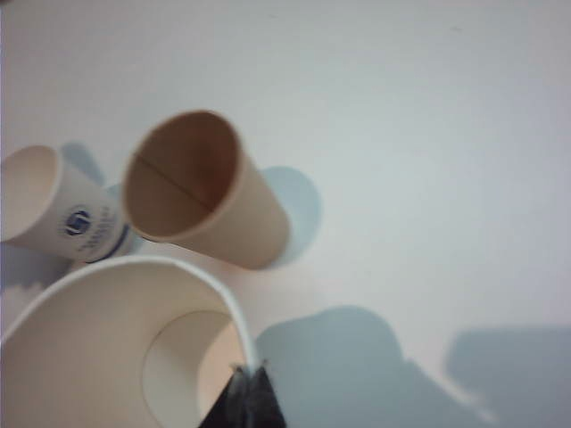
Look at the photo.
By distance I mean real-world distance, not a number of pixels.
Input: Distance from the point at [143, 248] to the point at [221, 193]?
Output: 9.3 centimetres
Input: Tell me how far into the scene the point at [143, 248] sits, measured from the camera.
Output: 32.2 centimetres
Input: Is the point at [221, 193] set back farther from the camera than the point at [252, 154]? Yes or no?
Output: No
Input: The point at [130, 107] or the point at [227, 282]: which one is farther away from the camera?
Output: The point at [130, 107]
